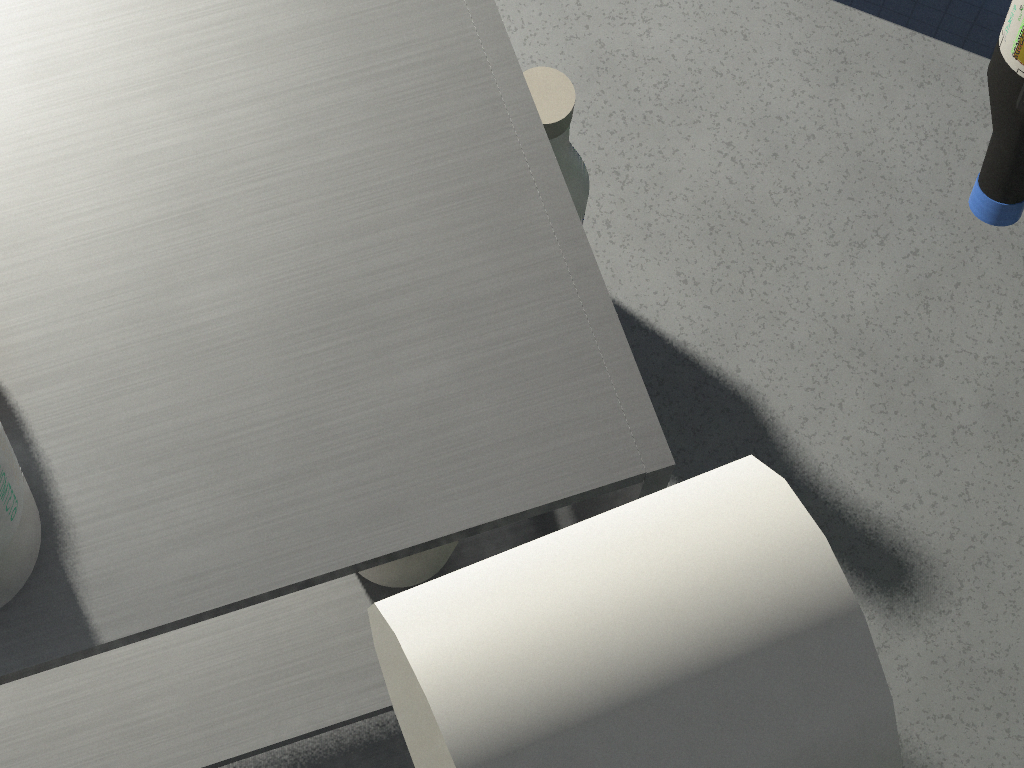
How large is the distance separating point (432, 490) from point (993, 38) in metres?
0.762

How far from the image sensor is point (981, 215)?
125.6 centimetres

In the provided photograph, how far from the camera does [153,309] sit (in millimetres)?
771

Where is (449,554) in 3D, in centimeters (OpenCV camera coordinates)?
(-2.6, 7.1, 94.8)

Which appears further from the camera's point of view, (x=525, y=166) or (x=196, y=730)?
(x=196, y=730)

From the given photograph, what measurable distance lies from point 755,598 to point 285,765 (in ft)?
2.241

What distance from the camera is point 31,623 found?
730 mm

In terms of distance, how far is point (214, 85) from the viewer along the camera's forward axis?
0.802 m

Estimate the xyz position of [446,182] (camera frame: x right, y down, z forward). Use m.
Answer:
(-0.023, -0.070, 0.794)

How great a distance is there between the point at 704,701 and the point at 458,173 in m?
0.323

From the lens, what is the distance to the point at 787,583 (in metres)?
0.522

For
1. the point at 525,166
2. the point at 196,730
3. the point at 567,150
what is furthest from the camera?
the point at 567,150

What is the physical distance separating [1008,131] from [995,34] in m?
0.215

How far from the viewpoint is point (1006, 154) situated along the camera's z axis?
121.8cm

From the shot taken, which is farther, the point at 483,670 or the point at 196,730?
the point at 196,730

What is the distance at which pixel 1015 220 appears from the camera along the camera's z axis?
125.8 cm

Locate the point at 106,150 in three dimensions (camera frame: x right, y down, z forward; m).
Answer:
(-0.140, -0.081, 0.791)

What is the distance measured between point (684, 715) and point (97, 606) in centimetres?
27.9

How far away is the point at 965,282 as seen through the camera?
51.03 inches

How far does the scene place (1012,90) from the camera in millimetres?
1172

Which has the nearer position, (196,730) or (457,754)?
(457,754)

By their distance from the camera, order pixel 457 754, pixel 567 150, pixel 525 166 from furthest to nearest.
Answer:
pixel 567 150 → pixel 525 166 → pixel 457 754

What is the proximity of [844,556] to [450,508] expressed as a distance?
524 mm
